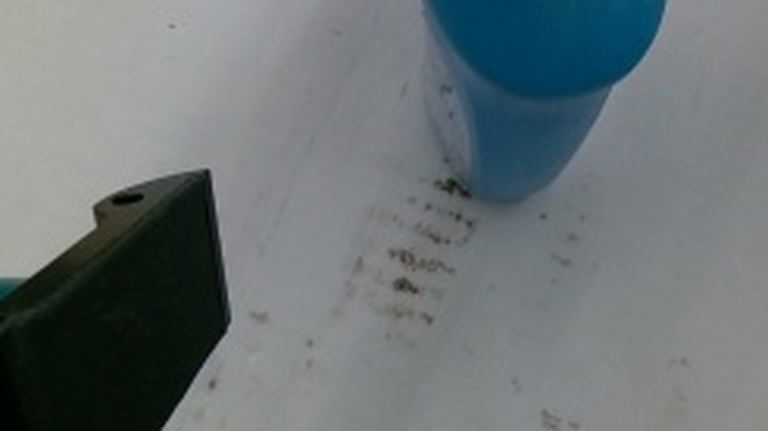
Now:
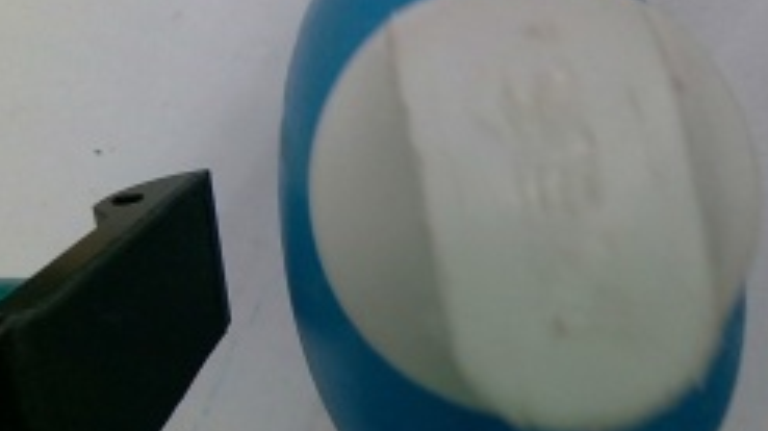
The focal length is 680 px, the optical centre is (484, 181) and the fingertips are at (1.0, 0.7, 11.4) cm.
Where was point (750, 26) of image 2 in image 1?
out of view
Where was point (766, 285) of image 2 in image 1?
[711, 109]
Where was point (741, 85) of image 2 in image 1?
out of view
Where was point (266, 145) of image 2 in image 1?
[309, 15]
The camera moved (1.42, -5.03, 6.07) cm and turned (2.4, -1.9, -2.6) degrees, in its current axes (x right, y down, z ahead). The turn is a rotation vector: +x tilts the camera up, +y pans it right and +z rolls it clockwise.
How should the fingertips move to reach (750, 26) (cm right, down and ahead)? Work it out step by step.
In image 1: out of view, so can't triangulate
Depth by eye ≈ 25.1 cm
Right of the camera = (x - centre x) × depth / focal length = (750 - 484) × 25.1 / 680 = 9.8 cm
Down from the camera = (y - centre y) × depth / focal length = (26 - 181) × 25.1 / 680 = -5.7 cm
Offset = (right, down, depth) - fingertips = (9.8, -5.7, 25.1) - (1.0, 0.7, 11.4) = (8.8, -6.4, 13.7) cm
Would the fingertips close on that exact spot? no
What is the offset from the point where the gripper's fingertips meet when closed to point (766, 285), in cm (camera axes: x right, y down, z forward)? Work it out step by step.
In image 1: (711, 109)
Lens distortion: small
Corrected for the turn = (711, 109) rotated by (-2.4, 1.9, 2.6) degrees = (738, 148)
Shift in y = 148 - 285 = -137 px
Pixels from centre = 148 - 181 = -33 px
Depth = (focal length × move down - pixels from centre × move ahead) / shift = (680 × (-5.03) - (-33) × 6.07) / (-137) = (-3420.4 - (-200.31)) / (-137) = -3220.09 / (-137) = 23.5 cm
Right of the camera = (x - centre x) × depth / focal length = (766 - 484) × 23.5 / 680 = 9.7 cm
Down from the camera = (y - centre y) × depth / focal length = (285 - 181) × 23.5 / 680 = 3.6 cm
Offset = (right, down, depth) - fingertips = (9.7, 3.6, 23.5) - (1.0, 0.7, 11.4) = (8.7, 2.9, 12.1) cm
Would the fingertips close on that exact spot? no
